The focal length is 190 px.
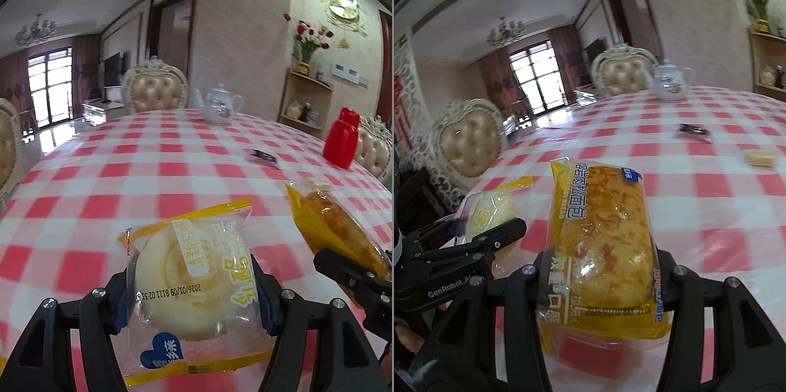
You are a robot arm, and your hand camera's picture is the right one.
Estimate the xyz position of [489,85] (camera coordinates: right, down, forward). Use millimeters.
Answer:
(-2837, -2962, 3878)

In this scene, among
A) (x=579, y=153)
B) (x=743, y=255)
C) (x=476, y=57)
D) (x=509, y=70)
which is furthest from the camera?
(x=509, y=70)

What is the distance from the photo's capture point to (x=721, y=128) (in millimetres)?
337

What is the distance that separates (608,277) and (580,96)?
4.320 metres

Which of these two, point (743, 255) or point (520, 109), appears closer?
point (743, 255)

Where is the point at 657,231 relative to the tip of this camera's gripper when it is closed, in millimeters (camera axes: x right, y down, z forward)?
(63, 9, 64)

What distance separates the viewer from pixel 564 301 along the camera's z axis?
6.9cm

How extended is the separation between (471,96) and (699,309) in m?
5.327

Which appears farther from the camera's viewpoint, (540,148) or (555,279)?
(540,148)

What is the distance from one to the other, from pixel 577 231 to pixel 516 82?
17.561 feet

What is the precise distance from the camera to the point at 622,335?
6.4 cm

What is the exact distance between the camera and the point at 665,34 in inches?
43.65

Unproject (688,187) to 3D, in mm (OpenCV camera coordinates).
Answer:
(135, -11, 231)

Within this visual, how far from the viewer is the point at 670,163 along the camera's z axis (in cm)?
28.5

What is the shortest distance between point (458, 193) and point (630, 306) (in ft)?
7.182

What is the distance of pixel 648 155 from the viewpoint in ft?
1.055

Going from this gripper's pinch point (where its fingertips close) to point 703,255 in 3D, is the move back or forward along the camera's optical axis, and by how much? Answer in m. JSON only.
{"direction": "forward", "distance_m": 0.023}

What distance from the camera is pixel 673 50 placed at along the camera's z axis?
45.11 inches

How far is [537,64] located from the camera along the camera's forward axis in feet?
12.966

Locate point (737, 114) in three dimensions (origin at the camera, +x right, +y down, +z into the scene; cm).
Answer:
(43.3, -24.1, 38.0)

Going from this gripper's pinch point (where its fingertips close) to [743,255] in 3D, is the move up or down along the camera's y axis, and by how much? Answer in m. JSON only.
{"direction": "down", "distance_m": 0.031}

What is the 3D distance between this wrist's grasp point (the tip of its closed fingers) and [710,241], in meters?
0.119

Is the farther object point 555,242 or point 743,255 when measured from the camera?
point 743,255

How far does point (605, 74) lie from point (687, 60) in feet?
2.422

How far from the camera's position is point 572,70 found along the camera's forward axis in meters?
4.154

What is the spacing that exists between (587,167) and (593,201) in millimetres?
29

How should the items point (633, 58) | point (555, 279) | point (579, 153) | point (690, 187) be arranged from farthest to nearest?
point (633, 58), point (579, 153), point (690, 187), point (555, 279)
